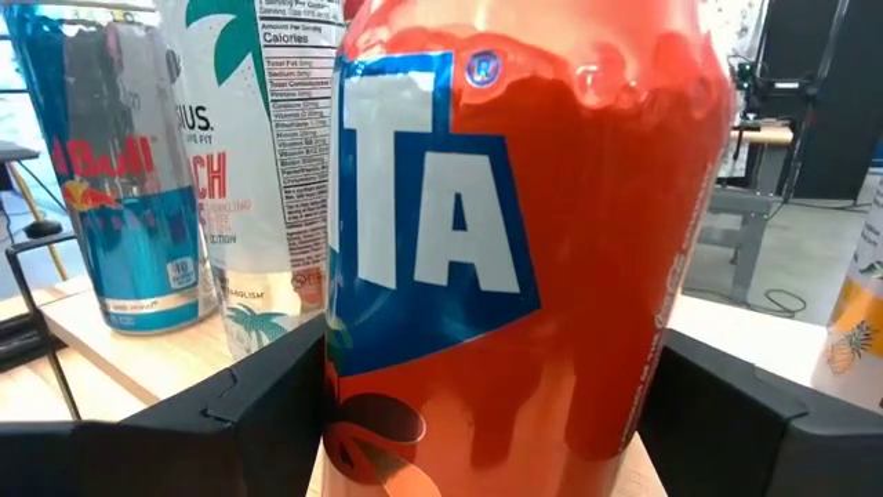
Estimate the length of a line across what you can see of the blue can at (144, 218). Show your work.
Actual span ~ 12.3 cm
Opposite edges: (83, 28), (180, 327)
Apparent span = sqrt((180 - 83)**2 + (327 - 28)**2) = 314 px
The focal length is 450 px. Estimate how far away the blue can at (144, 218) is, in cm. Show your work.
Depth = focal length * actual span / apparent span = 450 * 12.3 / 314 = 17.6 cm
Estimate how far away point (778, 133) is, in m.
2.10
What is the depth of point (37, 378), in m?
0.40
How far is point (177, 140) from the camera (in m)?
0.18
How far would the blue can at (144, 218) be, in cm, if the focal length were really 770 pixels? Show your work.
Depth = focal length * actual span / apparent span = 770 * 12.3 / 314 = 30.2 cm
